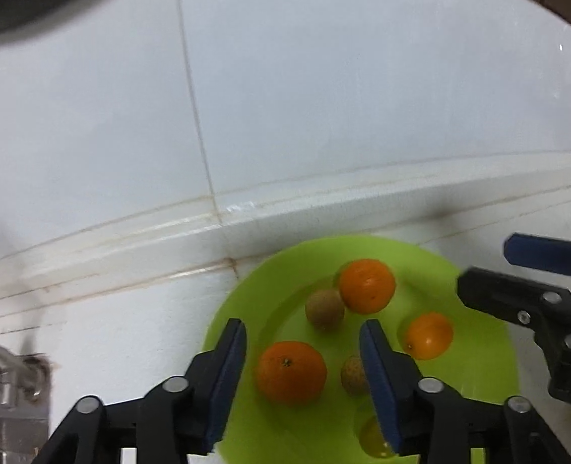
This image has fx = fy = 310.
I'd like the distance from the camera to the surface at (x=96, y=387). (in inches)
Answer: 7.3 inches
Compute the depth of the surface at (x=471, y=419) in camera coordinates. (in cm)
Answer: 6.1 centimetres
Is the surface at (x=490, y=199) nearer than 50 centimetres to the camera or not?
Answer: yes
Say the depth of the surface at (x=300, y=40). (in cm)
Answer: 17.1 centimetres
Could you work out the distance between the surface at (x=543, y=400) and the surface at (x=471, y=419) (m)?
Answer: 0.191 metres
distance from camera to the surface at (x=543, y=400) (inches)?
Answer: 5.9 inches
